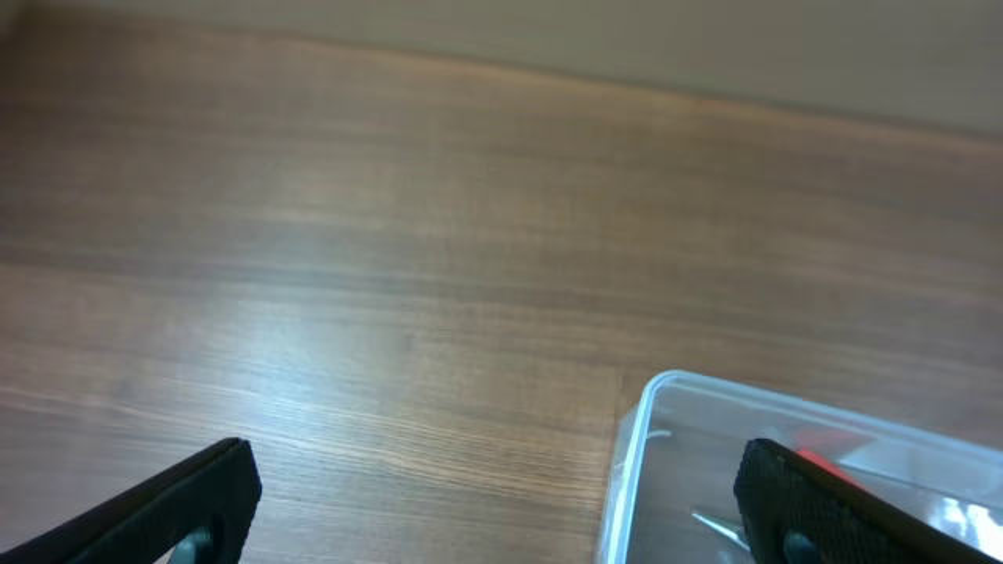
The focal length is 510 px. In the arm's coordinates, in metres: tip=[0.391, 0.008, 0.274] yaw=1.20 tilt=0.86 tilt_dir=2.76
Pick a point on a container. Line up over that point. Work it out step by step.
Container: pixel (934, 475)
Spot straight below the gripper: (491, 491)
Offset right in the image ≈ 0.322 m
Offset up in the image ≈ 0.014 m
Image right, in the arm's axes = (cos(yaw), sin(yaw)) = (cos(1.20), sin(1.20)) = (0.362, 0.932)
Image up, in the arm's axes = (-sin(yaw), cos(yaw)) = (-0.932, 0.362)
Move = offset right × image right + offset up × image up = 0.322 × (0.362, 0.932) + 0.014 × (-0.932, 0.362) = (0.104, 0.305) m
Goal = tip + move = (0.391, 0.008) + (0.104, 0.305) = (0.495, 0.313) m
Distance to move = √(0.104² + 0.305²) = 0.322 m
Lined up before moving (within 0.02 m)? 0.322 ≥ 0.02, so no
